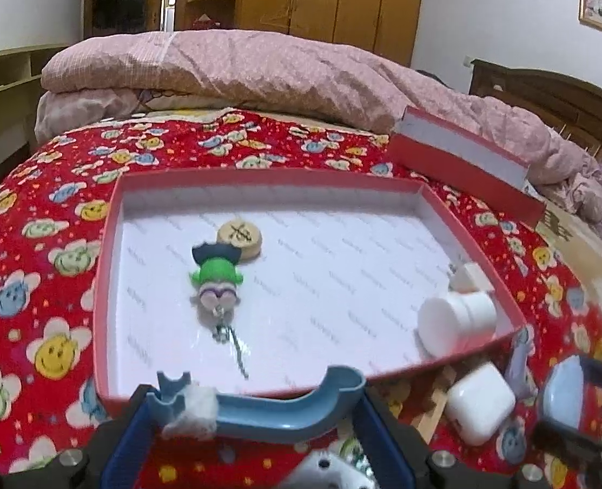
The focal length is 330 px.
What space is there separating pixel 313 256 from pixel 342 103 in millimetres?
599

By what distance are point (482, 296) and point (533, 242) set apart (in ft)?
0.87

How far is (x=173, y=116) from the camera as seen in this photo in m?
0.53

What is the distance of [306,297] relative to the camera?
20.9 cm

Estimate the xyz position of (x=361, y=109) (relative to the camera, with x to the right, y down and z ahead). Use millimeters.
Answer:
(149, -326, 741)

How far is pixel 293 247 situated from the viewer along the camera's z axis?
0.796 ft

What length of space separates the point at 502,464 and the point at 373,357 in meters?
0.12

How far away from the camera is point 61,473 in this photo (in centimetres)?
4.8

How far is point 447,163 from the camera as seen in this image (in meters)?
0.47

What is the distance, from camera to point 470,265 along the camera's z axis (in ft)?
0.80

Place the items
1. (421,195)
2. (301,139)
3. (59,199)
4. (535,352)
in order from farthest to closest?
(301,139) > (421,195) > (59,199) > (535,352)

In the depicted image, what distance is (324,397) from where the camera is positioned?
0.10 metres

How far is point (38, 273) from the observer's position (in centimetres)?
16.9

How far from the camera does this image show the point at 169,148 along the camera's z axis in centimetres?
38.9

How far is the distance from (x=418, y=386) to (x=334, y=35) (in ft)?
10.10

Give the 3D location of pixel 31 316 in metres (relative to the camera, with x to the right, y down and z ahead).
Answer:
(-0.161, 0.036, 0.147)

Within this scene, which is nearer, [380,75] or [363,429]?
[363,429]

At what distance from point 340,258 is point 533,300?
0.22 meters

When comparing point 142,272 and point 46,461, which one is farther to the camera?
point 142,272

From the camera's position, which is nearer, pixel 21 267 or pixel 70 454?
pixel 70 454

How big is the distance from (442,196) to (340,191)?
232 mm

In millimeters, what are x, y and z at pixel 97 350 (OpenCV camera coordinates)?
(-87, 43, 117)

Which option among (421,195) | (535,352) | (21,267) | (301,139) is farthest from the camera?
(301,139)
